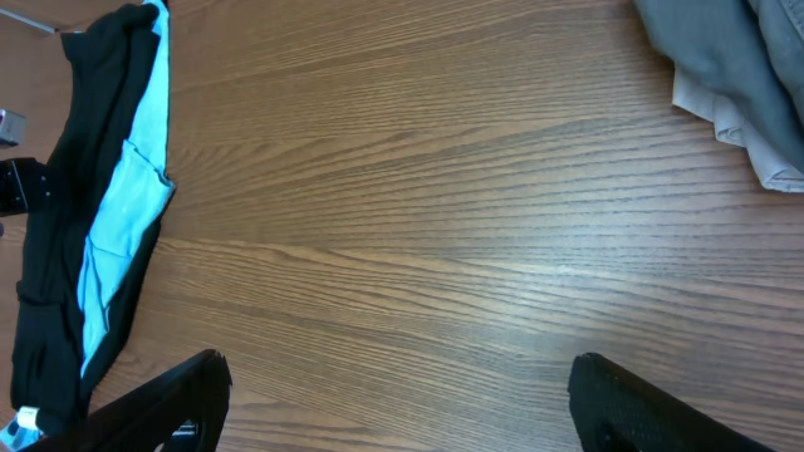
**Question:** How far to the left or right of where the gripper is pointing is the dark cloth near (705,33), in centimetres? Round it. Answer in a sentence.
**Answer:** In the left-right direction, the dark cloth near (705,33) is displaced from the claw by 18 cm to the right.

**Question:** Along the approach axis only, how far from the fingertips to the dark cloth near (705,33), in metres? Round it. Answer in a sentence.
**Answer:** The remaining forward travel before the fingers are even with the dark cloth near (705,33) is 0.19 m.

